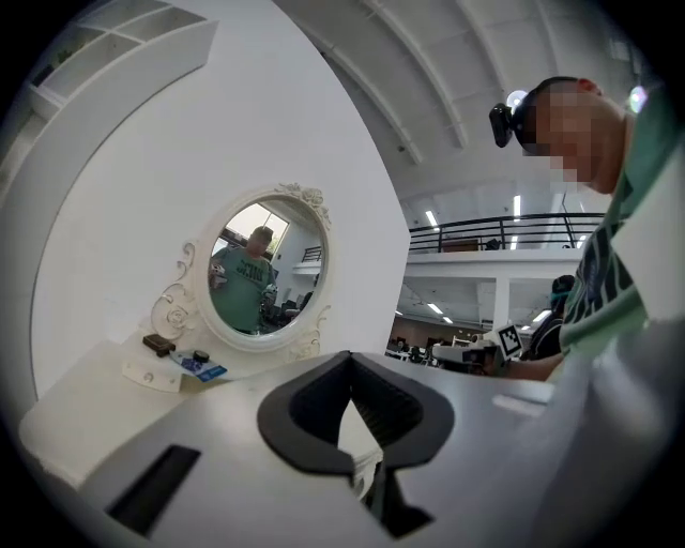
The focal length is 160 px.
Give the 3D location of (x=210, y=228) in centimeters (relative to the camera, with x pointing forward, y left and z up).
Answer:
(43.0, 44.4, 14.4)

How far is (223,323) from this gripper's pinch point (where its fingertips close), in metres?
0.56

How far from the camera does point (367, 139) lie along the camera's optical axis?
1.06m

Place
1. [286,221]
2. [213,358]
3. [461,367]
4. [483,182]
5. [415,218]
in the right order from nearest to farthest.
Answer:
[461,367] → [213,358] → [286,221] → [483,182] → [415,218]

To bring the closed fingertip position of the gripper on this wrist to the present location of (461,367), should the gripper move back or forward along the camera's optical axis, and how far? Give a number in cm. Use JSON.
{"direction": "forward", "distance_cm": 12.3}

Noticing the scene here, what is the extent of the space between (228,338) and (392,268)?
3.693 feet

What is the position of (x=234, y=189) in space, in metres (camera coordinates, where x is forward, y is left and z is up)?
(0.493, 0.411, 0.306)

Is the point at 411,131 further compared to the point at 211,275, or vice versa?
the point at 411,131

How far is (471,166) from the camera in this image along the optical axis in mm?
3601

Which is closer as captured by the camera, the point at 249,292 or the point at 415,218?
the point at 249,292

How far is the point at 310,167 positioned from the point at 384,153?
5489 mm

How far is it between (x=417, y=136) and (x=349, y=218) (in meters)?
5.25

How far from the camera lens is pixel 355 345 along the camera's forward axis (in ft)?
3.02

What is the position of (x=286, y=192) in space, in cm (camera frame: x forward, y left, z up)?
(60.4, 24.4, 33.1)

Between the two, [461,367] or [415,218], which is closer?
[461,367]

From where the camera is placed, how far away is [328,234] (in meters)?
0.76

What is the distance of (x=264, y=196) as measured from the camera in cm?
55.1

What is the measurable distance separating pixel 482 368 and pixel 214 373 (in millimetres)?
645

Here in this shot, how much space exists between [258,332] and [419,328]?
6.59 metres

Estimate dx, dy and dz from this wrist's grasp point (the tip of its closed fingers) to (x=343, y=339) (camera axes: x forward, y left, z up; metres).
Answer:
(0.730, 0.022, -0.315)

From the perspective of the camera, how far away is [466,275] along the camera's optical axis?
2.62 metres

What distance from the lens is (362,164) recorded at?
997 millimetres

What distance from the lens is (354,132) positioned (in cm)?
95.6

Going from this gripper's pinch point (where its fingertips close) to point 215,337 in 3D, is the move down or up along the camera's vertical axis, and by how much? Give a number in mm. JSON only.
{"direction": "down", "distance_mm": 167}

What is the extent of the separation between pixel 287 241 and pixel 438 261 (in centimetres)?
325.4

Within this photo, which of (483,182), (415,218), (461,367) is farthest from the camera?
(415,218)

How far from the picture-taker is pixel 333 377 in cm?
8.1
